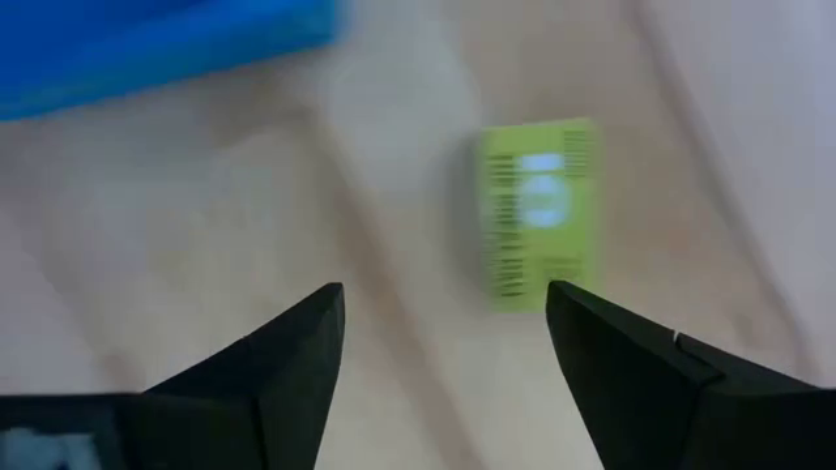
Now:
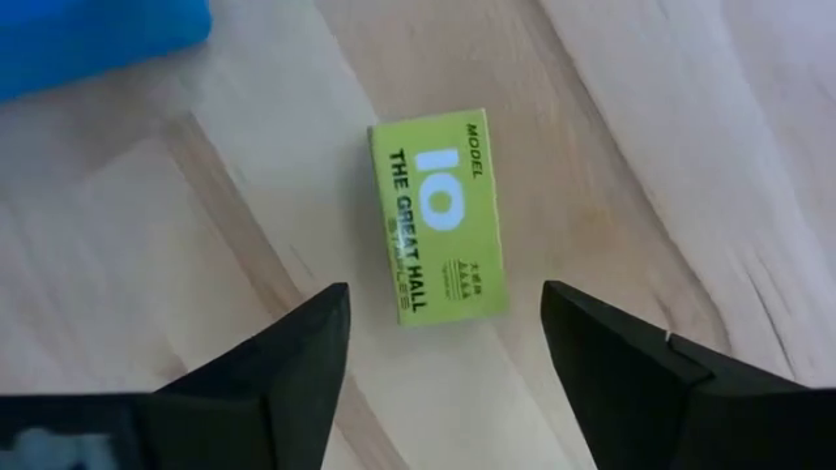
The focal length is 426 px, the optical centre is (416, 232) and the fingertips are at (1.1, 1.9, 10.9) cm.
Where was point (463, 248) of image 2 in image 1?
[560, 245]
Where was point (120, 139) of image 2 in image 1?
[251, 122]
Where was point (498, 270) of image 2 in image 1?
[592, 268]
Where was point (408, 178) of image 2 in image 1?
[513, 178]
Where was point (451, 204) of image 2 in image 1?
[551, 204]
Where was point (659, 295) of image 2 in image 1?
[738, 311]
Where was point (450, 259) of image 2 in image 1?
[548, 253]
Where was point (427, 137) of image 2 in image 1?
[535, 142]
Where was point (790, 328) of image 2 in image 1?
out of view
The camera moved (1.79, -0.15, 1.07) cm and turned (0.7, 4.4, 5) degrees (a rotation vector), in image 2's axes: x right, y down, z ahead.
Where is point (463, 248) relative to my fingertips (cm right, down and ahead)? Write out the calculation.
Same point in image 1: (560, 245)
Lens distortion: small
Without the rotation = (560, 245) rotated by (-0.7, -4.4, -5) degrees = (525, 239)
Disparity in x = 525 - 463 = 62 px
Pixels from centre = 525 - 416 = 109 px
Depth = (focal length · move right - pixels from centre · move ahead) / disparity = (426 · 1.79 - 109 · 1.07) / 62 = (762.54 - 116.63) / 62 = 645.91 / 62 = 10.4 cm
Right of the camera = (x - centre x) · depth / focal length = (463 - 416) · 10.4 / 426 = 1.1 cm
Down from the camera = (y - centre y) · depth / focal length = (248 - 232) · 10.4 / 426 = 0.4 cm
Offset = (right, down, depth) - fingertips = (1.1, 0.4, 10.4) - (1.1, 1.9, 10.9) = (0.0, -1.5, -0.5) cm
Between the fingers? maybe
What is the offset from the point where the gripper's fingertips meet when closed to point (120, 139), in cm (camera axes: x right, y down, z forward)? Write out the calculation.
Same point in image 1: (251, 122)
Lens distortion: small
Without the rotation = (251, 122) rotated by (-0.7, -4.4, -5) degrees = (204, 141)
Disparity in x = 204 - 120 = 84 px
Pixels from centre = 204 - 416 = -212 px
Depth = (focal length · move right - pixels from centre · move ahead) / disparity = (426 · 1.79 - (-212) · 1.07) / 84 = (762.54 - (-226.84)) / 84 = 989.38 / 84 = 11.8 cm
Right of the camera = (x - centre x) · depth / focal length = (120 - 416) · 11.8 / 426 = -8.2 cm
Down from the camera = (y - centre y) · depth / focal length = (139 - 232) · 11.8 / 426 = -2.6 cm
Offset = (right, down, depth) - fingertips = (-8.2, -2.6, 11.8) - (1.1, 1.9, 10.9) = (-9.3, -4.5, 0.9) cm
Between the fingers? no
